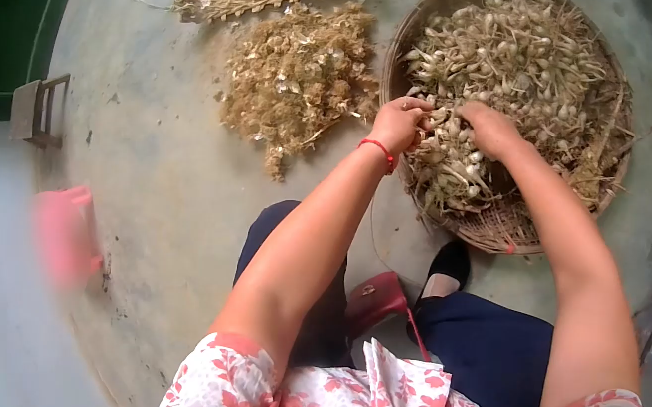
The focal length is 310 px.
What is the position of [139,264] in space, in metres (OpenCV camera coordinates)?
(-0.549, 0.169, 0.756)

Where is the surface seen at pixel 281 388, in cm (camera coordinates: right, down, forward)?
(-4.6, 15.9, 23.3)

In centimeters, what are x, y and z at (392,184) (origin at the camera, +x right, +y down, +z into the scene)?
(12.9, -3.7, 59.0)

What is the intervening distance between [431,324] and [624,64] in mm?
808

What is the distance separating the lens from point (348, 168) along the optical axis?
34.6 cm

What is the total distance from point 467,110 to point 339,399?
45.9cm

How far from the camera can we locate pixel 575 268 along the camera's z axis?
228 millimetres

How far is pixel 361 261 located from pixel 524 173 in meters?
0.376

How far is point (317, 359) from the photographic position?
0.484 meters

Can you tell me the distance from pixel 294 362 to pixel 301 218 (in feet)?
1.027

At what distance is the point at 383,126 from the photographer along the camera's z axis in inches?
14.70

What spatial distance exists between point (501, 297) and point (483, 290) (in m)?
0.049

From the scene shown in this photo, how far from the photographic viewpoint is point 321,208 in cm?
32.7

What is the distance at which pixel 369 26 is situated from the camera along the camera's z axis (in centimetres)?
52.8

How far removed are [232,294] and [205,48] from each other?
58.0 cm

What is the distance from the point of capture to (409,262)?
0.622m

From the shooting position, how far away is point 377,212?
1.916 feet

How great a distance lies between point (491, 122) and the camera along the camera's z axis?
403 mm
